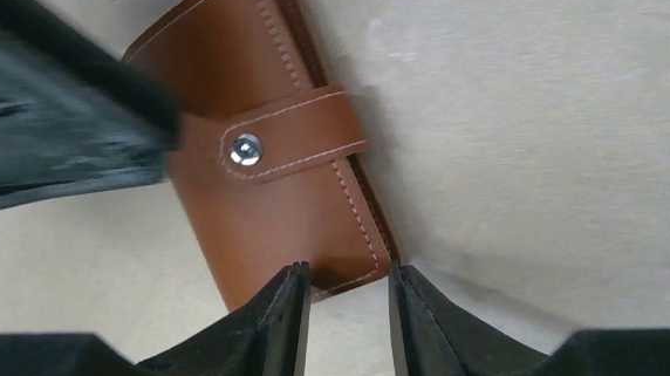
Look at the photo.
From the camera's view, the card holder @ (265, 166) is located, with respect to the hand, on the left.
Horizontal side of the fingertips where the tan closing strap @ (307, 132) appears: left
